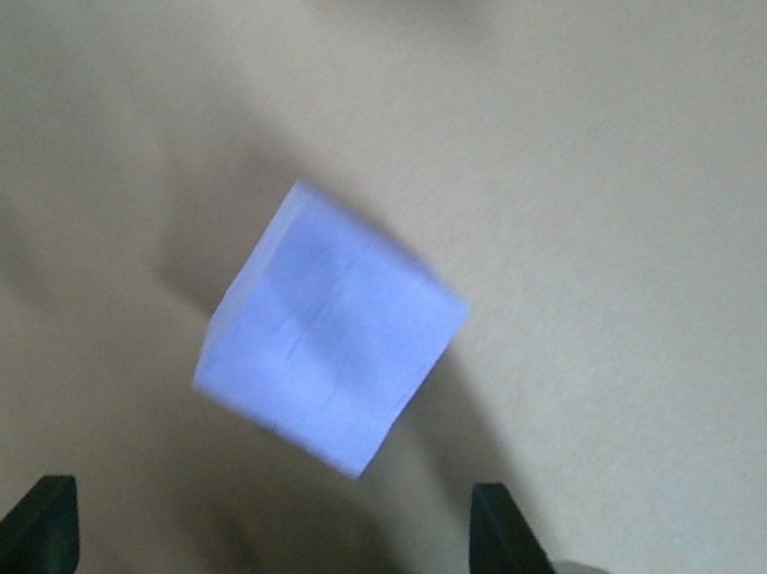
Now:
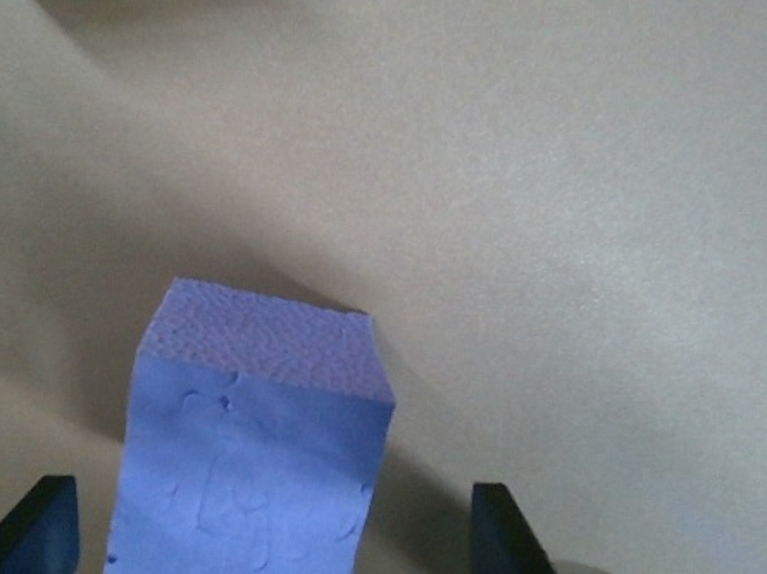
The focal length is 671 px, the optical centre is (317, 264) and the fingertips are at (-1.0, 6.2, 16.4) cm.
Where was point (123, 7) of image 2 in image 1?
out of view
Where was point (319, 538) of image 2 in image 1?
[375, 397]
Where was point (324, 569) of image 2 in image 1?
[367, 424]
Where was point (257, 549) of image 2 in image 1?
[323, 392]
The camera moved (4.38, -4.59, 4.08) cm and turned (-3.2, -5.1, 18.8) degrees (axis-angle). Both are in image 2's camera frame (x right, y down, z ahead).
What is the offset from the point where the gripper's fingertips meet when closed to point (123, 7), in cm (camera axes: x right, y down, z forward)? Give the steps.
Same point in image 1: out of view, so can't triangulate
Estimated depth ~ 17.8 cm
Right of the camera = (x - centre x) * depth / focal length = (123 - 317) * 17.8 / 671 = -5.1 cm
Down from the camera = (y - centre y) * depth / focal length = (7 - 264) * 17.8 / 671 = -6.8 cm
Offset = (right, down, depth) - fingertips = (-5.1, -6.8, 17.8) - (-1.0, 6.2, 16.4) = (-4.1, -13.0, 1.4) cm
Would the fingertips close on that exact spot? no
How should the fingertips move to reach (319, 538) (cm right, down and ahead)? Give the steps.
Same point in image 1: (375, 397)
Lens distortion: small
With the camera's turn undone = (375, 397) rotated by (3.2, 5.1, -18.8) degrees = (468, 325)
Shift in y = 325 - 538 = -213 px
Pixels from centre = 325 - 264 = 61 px
Depth = (focal length * move down - pixels from centre * move ahead) / shift = (671 * (-4.59) - 61 * 4.08) / (-213) = (-3079.89 - 248.88) / (-213) = -3328.77 / (-213) = 15.6 cm
Right of the camera = (x - centre x) * depth / focal length = (319 - 317) * 15.6 / 671 = 0.0 cm
Down from the camera = (y - centre y) * depth / focal length = (538 - 264) * 15.6 / 671 = 6.4 cm
Offset = (right, down, depth) - fingertips = (0.0, 6.4, 15.6) - (-1.0, 6.2, 16.4) = (1.0, 0.2, -0.8) cm
Would the fingertips close on that exact spot? yes
